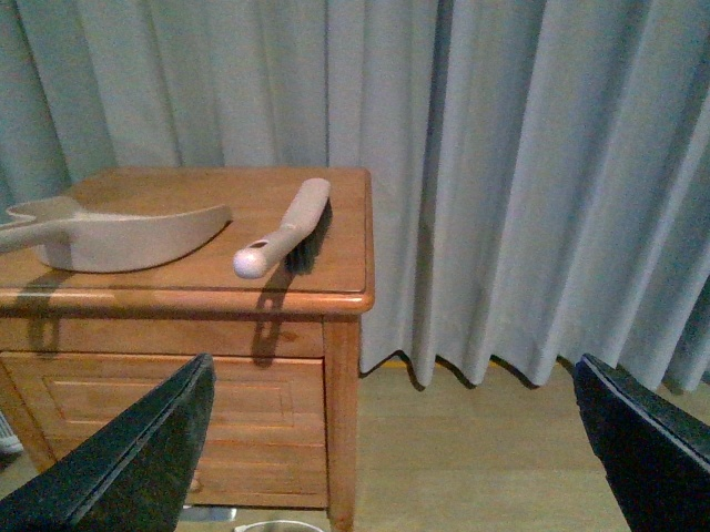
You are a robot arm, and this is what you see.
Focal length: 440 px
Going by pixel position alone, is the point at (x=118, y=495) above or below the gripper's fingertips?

below

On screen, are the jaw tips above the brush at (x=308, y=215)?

no

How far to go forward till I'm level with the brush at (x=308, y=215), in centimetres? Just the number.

35.6

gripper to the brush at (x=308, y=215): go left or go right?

left

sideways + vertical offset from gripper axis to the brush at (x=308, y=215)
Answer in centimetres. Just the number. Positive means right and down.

(-5.7, 11.3)

